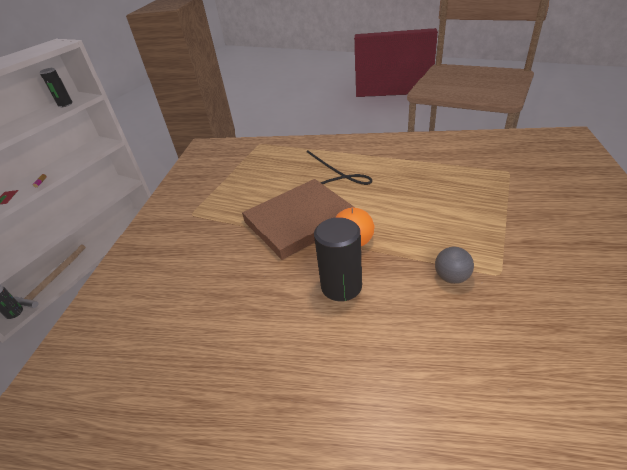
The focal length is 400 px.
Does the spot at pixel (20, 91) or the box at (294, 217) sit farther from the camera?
The spot at pixel (20, 91)
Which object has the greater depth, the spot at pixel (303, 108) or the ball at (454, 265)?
The spot at pixel (303, 108)
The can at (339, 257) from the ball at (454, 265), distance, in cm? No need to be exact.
18cm
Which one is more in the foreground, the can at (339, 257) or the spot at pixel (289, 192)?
The can at (339, 257)
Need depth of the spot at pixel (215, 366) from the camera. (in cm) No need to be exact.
55cm
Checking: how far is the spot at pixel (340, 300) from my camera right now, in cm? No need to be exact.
61cm
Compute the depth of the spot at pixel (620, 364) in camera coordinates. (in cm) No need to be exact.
50cm
